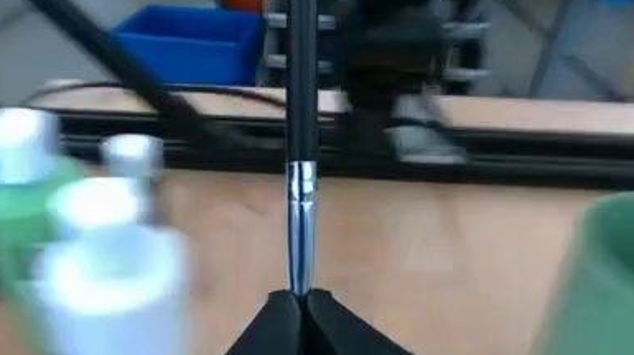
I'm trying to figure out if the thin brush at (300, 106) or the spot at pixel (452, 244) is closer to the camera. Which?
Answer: Pretty sure it's the thin brush at (300, 106).
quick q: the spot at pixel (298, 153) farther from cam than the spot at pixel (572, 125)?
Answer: no
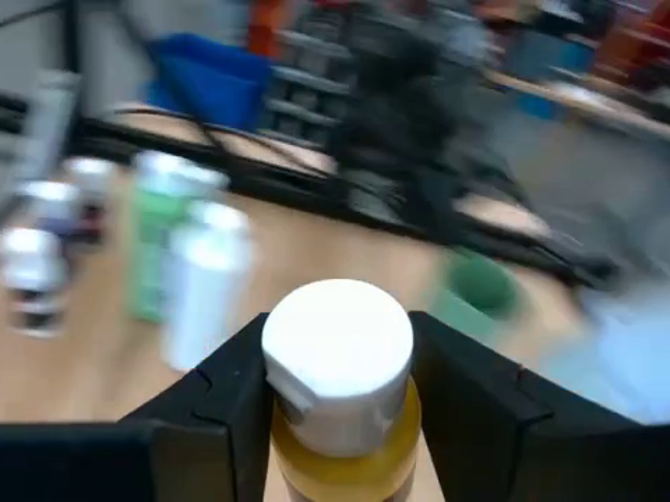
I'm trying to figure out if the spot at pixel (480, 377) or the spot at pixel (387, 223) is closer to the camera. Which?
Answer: Pretty sure it's the spot at pixel (480, 377).
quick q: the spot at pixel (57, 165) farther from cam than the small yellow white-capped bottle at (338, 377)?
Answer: yes
